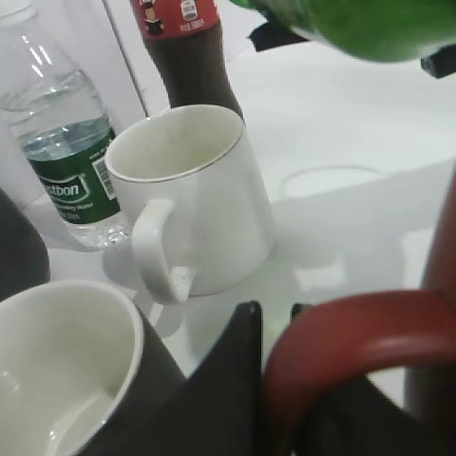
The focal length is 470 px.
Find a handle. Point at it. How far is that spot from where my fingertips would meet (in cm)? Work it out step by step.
Where the fingertips would meet: pixel (274, 350), depth ~ 12.0 cm
Handle: pixel (360, 343), depth ~ 6.8 cm
Forward = object depth - fingertip depth = 6.8 - 12.0 = -5.2 cm
Right of the fingertips ~ 1.1 cm
Down from the fingertips ~ -1.6 cm
Distance = sqrt(forward**2 + right**2 + down**2) = sqrt((-5.2)**2 + 1.1**2 + (-1.6)**2) = 5.6 cm
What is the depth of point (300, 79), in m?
0.508
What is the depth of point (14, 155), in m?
0.394
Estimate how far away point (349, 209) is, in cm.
32.3
